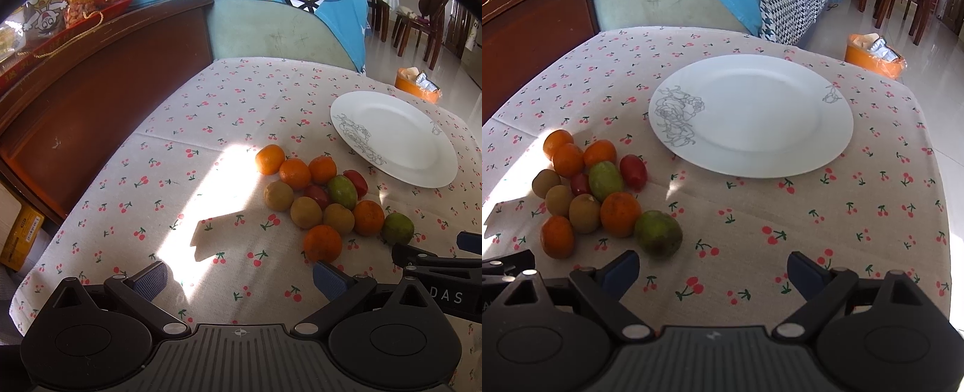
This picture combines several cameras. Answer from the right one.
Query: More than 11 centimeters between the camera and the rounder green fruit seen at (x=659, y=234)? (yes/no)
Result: yes
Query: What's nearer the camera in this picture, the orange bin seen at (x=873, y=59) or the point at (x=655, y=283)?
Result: Of the point at (x=655, y=283) and the orange bin seen at (x=873, y=59), the one nearer the lens is the point at (x=655, y=283).
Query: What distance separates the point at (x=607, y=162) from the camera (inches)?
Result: From the lens, the point at (x=607, y=162) is about 7.5 inches away.
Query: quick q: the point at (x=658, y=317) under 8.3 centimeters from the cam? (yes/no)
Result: no
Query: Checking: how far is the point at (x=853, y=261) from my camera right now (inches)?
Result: Looking through the camera, the point at (x=853, y=261) is about 6.6 inches away.
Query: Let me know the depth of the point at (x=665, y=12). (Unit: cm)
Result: Seen from the camera, the point at (x=665, y=12) lies at a depth of 36.1 centimeters.
